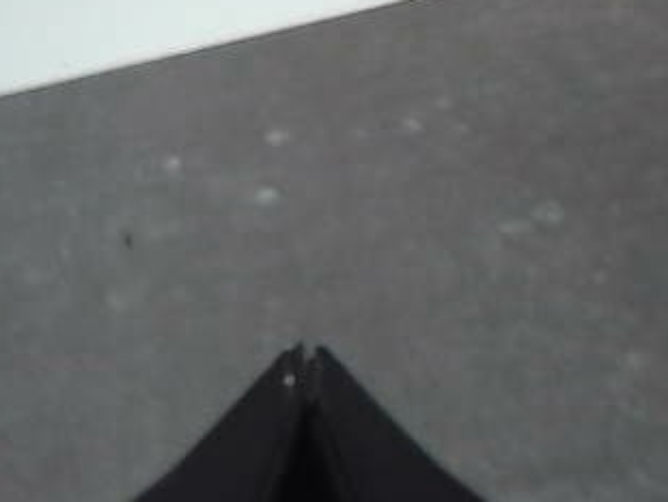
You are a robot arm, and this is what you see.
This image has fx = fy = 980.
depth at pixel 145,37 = 0.74 m
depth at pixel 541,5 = 0.70 m
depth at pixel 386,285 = 0.44 m
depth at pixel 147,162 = 0.59 m
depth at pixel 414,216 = 0.48 m
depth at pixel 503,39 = 0.66 m
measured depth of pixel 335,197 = 0.51 m
